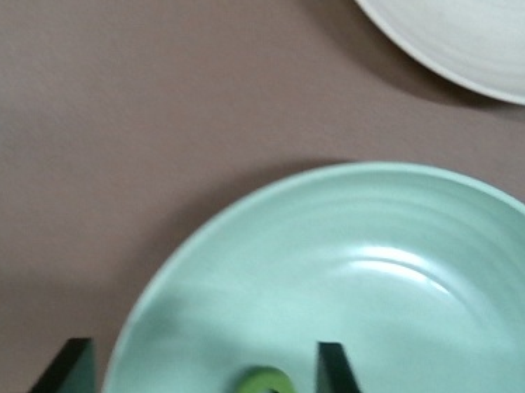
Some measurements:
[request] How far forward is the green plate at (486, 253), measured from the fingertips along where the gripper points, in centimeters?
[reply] It's 5.0 centimetres.
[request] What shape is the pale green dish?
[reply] Round
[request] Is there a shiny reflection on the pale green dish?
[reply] Yes, there is.
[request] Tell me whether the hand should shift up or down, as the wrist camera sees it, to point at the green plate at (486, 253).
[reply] That's a move up.
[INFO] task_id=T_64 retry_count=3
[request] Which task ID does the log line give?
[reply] T_64
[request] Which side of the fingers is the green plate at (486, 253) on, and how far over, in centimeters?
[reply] From here, 10.7 centimetres to the right.
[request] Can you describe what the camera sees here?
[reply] A pale green dish sits on a plain brown surface, with part of a white dish showing in the top right corner. A small bright green object is at the bottom edge, between two dark gripper tips. The picture is a little blurry.
